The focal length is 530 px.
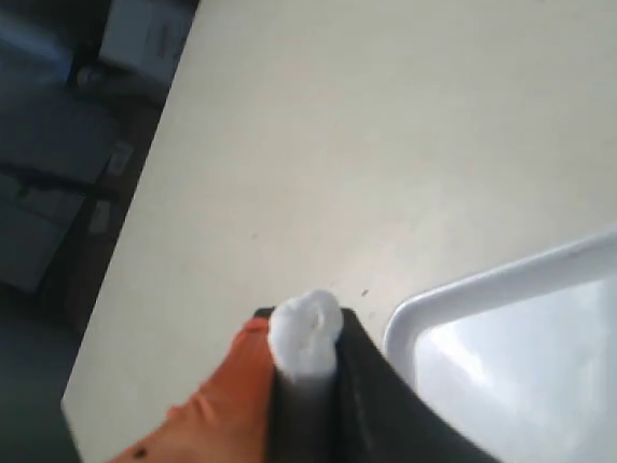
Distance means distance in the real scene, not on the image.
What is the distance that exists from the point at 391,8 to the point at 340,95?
82 millimetres

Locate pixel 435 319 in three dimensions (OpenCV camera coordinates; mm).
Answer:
(74, 52, 315)

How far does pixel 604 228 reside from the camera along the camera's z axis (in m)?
0.245

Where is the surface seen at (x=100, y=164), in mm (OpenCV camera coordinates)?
(-712, -230, 1823)

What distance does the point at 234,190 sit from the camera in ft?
1.899

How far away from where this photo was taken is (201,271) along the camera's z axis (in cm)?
59.4

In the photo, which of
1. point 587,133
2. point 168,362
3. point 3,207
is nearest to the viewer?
point 587,133

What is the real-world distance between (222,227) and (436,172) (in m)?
0.294

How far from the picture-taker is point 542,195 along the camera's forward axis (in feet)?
0.929

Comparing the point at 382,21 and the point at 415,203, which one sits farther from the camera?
the point at 382,21

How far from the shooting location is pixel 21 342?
5.295 feet

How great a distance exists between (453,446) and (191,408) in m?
0.036

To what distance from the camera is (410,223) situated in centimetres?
35.5

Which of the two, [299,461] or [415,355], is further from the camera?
[415,355]

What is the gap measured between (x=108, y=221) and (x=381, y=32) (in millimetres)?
1570

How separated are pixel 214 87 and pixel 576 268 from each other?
564 millimetres

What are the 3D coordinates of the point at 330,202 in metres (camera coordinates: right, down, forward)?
(0.018, -0.024, 0.432)

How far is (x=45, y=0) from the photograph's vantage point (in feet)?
6.074

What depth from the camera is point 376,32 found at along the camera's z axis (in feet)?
1.448

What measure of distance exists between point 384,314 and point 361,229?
69 mm

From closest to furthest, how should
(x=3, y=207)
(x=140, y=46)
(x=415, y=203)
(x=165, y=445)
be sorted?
1. (x=165, y=445)
2. (x=415, y=203)
3. (x=140, y=46)
4. (x=3, y=207)

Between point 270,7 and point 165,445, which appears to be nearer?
point 165,445

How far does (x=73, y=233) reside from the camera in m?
1.771
